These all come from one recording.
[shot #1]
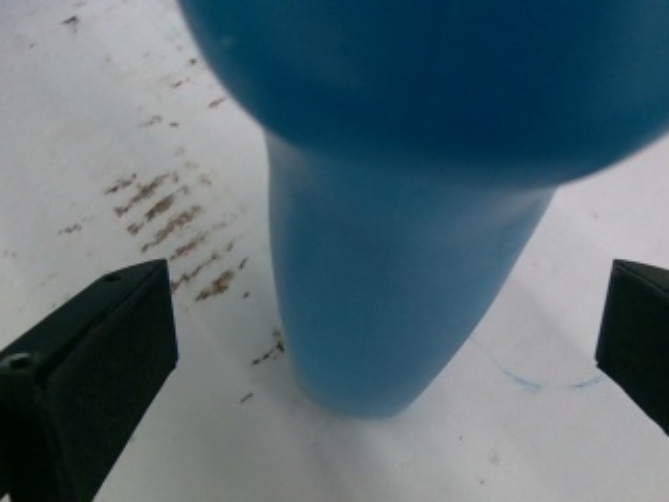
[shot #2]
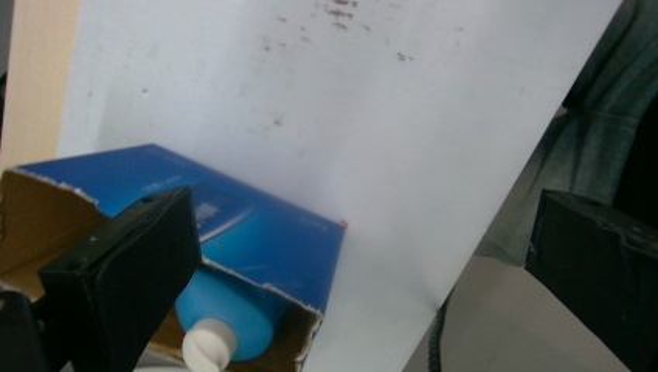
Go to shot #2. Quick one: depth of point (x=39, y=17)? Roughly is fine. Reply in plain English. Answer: It's 15 inches away.
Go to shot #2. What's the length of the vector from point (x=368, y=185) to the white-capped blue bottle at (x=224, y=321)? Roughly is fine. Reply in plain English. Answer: Just about 8 inches.
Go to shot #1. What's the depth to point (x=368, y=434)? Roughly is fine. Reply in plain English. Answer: Close to 6 inches.
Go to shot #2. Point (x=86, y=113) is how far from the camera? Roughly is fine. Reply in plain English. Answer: 15 inches or so.
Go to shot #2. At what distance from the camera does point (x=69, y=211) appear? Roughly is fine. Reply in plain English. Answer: Somewhere near 12 inches.
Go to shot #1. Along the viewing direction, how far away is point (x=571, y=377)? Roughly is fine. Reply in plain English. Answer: Looks like 6 inches.
